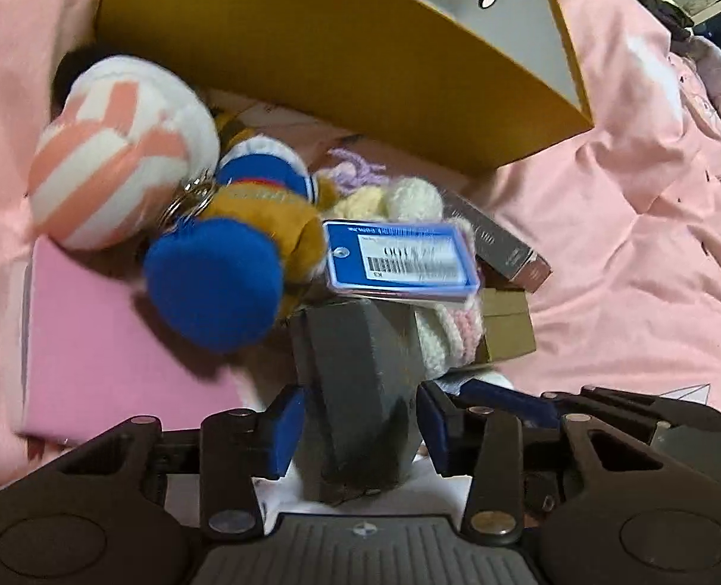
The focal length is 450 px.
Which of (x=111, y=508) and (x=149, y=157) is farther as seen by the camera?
(x=149, y=157)

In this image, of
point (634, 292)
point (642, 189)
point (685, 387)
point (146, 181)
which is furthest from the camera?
point (642, 189)

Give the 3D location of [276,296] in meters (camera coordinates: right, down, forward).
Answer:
(-0.028, 0.001, 0.144)

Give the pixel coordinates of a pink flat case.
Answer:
[112,354]

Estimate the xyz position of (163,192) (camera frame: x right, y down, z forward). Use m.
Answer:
(-0.067, -0.034, 0.138)

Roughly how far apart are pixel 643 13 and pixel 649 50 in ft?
0.230

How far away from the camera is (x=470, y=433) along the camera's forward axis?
4.07 inches

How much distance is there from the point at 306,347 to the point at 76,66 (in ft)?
0.531

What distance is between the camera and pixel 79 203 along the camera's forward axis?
0.389 ft

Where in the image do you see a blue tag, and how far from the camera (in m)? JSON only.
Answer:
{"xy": [403, 262], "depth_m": 0.169}

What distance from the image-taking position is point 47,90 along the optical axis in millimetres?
147

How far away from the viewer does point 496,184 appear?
0.339 meters

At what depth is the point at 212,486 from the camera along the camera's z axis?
0.070 m

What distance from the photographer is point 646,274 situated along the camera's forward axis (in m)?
0.315

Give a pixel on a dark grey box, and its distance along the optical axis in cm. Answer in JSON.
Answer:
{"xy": [356, 384], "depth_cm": 14.1}

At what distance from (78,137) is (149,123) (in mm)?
27

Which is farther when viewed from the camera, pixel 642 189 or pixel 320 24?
pixel 642 189

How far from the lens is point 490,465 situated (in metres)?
0.077

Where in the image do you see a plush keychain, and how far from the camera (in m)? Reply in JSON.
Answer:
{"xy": [213, 271], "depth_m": 0.135}

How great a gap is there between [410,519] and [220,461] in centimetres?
3.8

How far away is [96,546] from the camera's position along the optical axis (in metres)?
0.048
